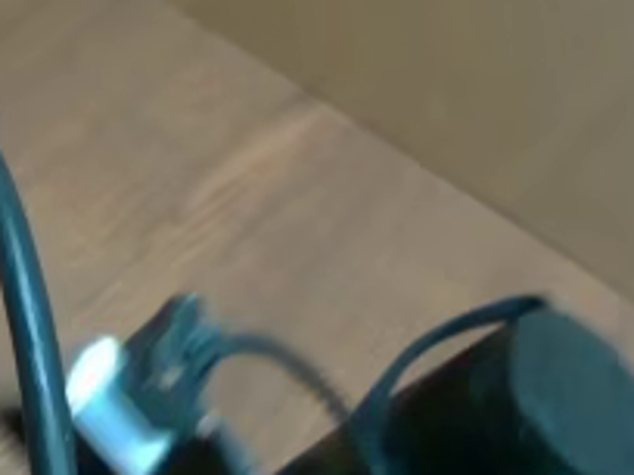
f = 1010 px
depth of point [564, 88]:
0.98 meters.
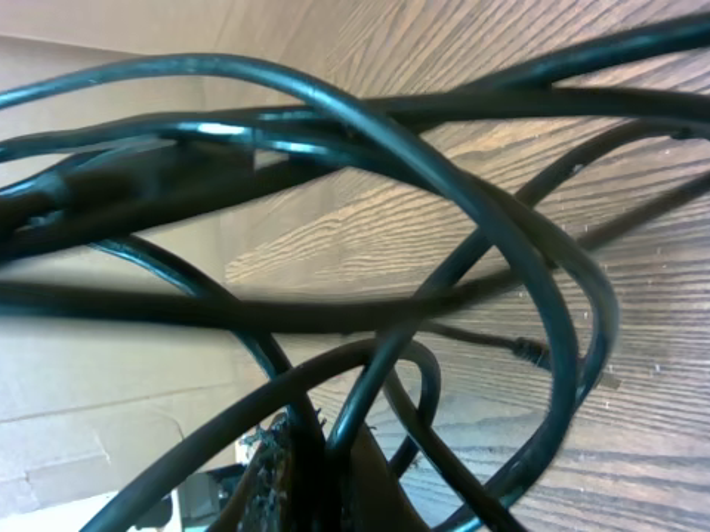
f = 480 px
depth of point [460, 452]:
0.34 meters.
